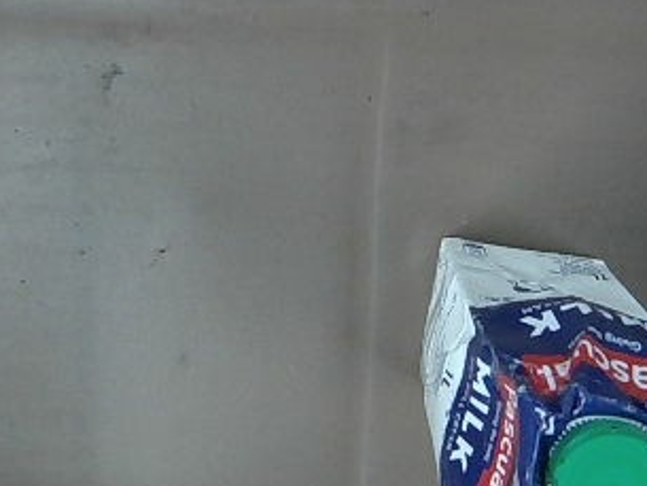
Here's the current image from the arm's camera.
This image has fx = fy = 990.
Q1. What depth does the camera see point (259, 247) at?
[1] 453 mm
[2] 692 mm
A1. [1] 453 mm

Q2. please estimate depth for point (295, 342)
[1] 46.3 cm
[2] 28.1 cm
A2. [1] 46.3 cm

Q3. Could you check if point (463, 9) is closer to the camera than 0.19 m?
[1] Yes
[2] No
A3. [2] No

